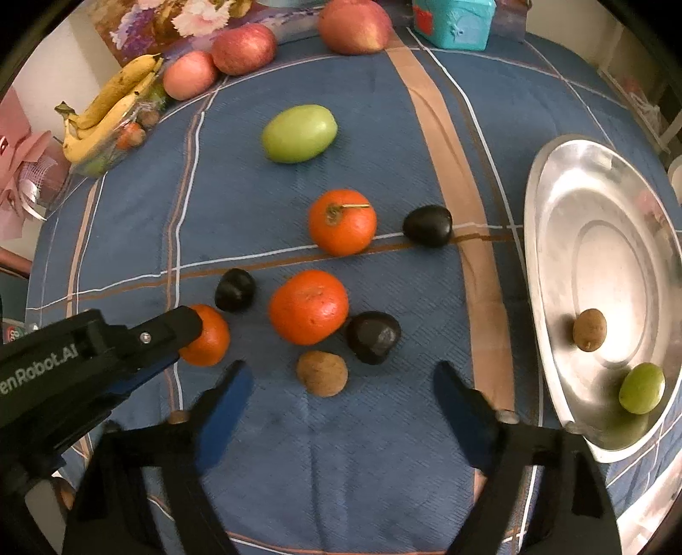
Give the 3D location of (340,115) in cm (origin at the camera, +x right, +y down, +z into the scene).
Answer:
(0.0, -13.6, 16.7)

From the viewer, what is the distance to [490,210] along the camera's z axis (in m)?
0.14

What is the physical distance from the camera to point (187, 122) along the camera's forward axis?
205 mm

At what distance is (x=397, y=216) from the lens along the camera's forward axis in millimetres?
146

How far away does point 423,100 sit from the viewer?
15.5 cm

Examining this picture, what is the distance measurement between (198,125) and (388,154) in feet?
0.65

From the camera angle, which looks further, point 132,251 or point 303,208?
point 132,251

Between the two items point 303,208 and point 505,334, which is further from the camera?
point 303,208

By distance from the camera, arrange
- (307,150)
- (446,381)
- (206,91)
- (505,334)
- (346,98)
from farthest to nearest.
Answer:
1. (206,91)
2. (346,98)
3. (307,150)
4. (505,334)
5. (446,381)

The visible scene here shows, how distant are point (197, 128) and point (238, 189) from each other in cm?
11.9

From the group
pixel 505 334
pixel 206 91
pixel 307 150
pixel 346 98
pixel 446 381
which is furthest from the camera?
pixel 206 91

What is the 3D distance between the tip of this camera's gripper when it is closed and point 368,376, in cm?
1.6

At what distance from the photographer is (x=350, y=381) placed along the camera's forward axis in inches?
5.25

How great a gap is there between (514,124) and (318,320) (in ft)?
0.69

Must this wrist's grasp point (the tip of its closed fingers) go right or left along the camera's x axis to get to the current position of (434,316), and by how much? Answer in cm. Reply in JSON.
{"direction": "right", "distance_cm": 5.0}

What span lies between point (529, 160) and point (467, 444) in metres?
0.19

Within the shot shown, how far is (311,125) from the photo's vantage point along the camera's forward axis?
13.8 centimetres

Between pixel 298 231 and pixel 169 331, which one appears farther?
pixel 298 231

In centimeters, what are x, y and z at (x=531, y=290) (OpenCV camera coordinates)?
(8.9, -0.1, 9.8)

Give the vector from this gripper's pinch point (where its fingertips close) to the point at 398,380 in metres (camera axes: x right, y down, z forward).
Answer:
(0.030, 0.009, 0.001)

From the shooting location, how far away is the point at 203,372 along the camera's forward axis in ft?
0.49

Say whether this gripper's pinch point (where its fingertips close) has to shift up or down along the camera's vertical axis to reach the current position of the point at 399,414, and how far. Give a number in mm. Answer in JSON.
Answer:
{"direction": "down", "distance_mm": 28}

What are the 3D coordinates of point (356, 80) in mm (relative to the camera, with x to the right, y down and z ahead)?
(14, -186, 173)

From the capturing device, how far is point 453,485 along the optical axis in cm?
11.2

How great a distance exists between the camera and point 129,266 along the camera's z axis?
18.1 cm

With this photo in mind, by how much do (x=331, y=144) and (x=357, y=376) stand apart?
15.2 centimetres
